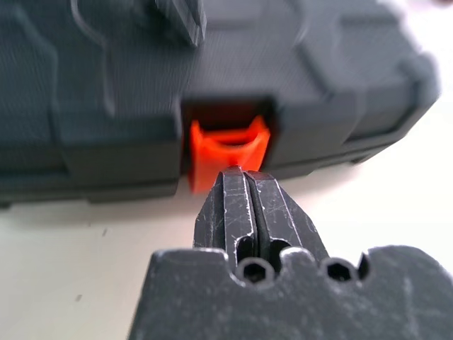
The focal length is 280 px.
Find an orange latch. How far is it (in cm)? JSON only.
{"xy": [217, 150], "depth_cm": 10.1}
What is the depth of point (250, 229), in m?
0.064
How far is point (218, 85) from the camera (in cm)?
10.3
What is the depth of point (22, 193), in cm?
11.0
